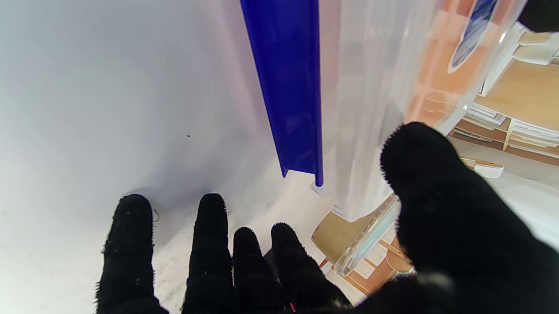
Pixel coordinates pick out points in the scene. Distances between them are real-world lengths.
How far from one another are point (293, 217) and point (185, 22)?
0.691 feet

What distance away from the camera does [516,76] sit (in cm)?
64.9

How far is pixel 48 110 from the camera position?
3.14 inches

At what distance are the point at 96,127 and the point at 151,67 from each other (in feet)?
0.105

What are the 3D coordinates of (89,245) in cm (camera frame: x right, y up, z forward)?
(-9.3, -4.3, 11.3)

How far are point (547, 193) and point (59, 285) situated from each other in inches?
30.21

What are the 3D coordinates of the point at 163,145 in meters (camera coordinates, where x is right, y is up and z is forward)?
(-0.056, 0.006, 0.116)

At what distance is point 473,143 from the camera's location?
0.657 meters

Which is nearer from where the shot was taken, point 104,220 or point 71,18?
point 71,18

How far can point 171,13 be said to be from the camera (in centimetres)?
9.2

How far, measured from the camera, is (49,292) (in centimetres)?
11.0

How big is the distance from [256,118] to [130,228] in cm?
9.0

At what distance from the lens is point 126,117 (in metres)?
0.098

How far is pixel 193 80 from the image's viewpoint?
0.364ft

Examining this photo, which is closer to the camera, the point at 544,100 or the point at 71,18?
the point at 71,18

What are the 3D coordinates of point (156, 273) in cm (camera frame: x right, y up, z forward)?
(-8.2, -7.8, 15.6)

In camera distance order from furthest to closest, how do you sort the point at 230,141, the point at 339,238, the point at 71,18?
the point at 339,238
the point at 230,141
the point at 71,18

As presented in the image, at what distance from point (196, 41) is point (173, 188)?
0.077 metres

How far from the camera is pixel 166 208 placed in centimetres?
13.5

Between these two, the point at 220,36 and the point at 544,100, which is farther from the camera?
the point at 544,100

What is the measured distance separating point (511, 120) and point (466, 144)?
0.115m

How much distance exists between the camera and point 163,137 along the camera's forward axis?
114 millimetres

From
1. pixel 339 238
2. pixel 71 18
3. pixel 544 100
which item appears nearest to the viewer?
pixel 71 18
